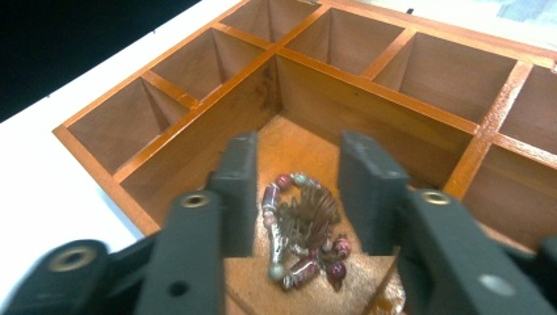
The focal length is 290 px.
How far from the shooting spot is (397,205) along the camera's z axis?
7.9cm

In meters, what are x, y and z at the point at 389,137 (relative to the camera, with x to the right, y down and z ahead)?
(0.064, -0.012, 0.162)

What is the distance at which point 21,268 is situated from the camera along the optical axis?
17.2 centimetres

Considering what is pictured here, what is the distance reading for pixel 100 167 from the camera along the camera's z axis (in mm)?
141

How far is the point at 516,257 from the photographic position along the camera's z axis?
0.064 m

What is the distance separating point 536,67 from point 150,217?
0.207 metres

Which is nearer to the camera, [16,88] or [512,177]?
[512,177]

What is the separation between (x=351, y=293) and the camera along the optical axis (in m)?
0.141

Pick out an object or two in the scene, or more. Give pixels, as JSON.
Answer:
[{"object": "beaded bracelet", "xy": [302, 230]}]

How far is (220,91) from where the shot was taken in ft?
0.538

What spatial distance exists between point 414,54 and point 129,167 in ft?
0.606

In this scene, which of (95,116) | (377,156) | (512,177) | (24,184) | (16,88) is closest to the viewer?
(377,156)

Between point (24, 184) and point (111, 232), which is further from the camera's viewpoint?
point (24, 184)

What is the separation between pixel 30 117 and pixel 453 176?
12.88 inches

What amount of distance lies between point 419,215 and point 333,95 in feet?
0.371

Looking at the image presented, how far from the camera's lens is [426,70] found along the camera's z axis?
0.189m

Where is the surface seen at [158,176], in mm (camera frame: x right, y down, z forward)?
(-63, 10, 152)

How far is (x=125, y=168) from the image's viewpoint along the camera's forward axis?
0.455 ft
